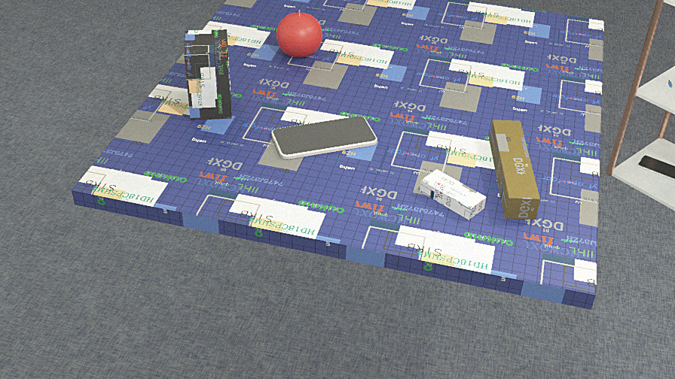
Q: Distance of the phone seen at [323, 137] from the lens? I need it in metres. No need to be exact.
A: Its depth is about 1.3 meters.
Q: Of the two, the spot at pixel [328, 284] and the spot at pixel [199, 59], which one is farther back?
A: The spot at pixel [328, 284] is deeper.
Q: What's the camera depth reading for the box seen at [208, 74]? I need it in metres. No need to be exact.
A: Looks like 1.2 meters.
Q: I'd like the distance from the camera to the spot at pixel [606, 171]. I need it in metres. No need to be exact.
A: Close to 2.7 meters.
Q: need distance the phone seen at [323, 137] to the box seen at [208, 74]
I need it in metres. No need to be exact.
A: I'd say 0.2 meters.
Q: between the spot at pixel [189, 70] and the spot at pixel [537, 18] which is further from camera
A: The spot at pixel [537, 18], it's more distant.
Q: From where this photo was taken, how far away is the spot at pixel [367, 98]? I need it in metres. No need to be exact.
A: It's 1.4 meters away.
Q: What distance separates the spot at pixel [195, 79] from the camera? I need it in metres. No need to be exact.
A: The depth is 1.2 meters.
